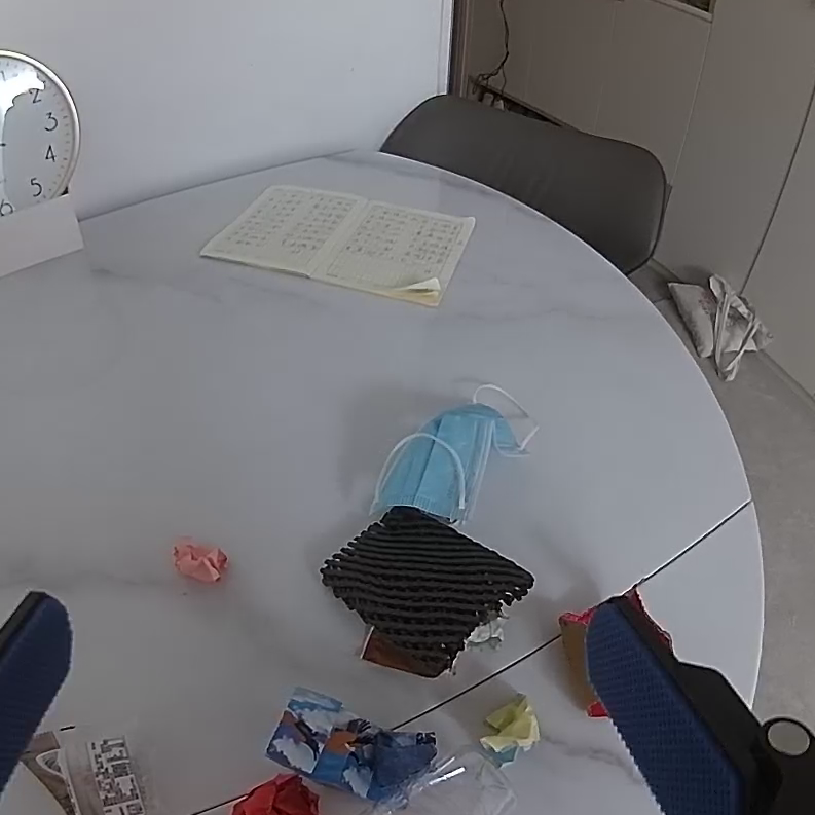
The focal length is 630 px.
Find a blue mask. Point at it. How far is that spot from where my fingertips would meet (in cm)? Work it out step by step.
Where the fingertips would meet: at (325, 599), depth ≈ 13.1 cm
Blue mask: at (446, 459), depth ≈ 47.5 cm
Forward = object depth − fingertip depth = 47.5 − 13.1 = 34.4 cm
Right of the fingertips ≈ 9.1 cm
Down from the fingertips ≈ -1.5 cm
Total distance = √(forward² + right² + down²) = √(34.4² + 9.1² + (-1.5)²) = 35.6 cm
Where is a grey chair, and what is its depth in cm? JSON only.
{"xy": [533, 172], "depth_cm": 88.1}
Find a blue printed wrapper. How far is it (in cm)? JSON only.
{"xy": [343, 742], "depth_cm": 35.3}
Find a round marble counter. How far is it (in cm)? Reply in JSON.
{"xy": [91, 382], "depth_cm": 61.9}
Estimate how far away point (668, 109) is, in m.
1.680
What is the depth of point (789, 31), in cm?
113.3
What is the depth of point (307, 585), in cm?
47.0
